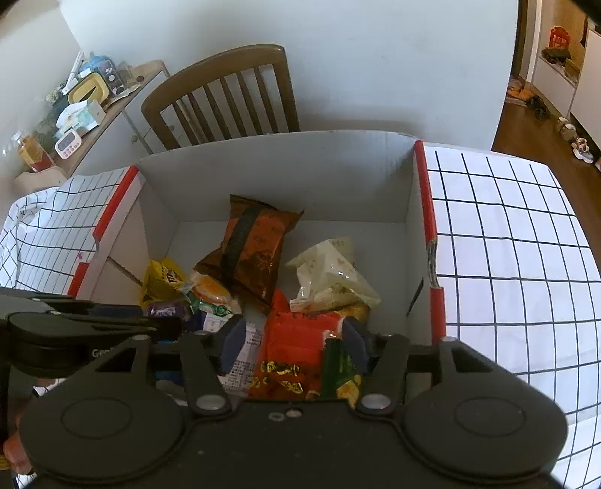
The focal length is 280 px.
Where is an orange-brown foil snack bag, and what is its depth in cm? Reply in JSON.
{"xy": [245, 262], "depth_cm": 24.0}
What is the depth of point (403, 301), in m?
0.233
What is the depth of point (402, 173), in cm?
21.6
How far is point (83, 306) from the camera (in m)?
0.160
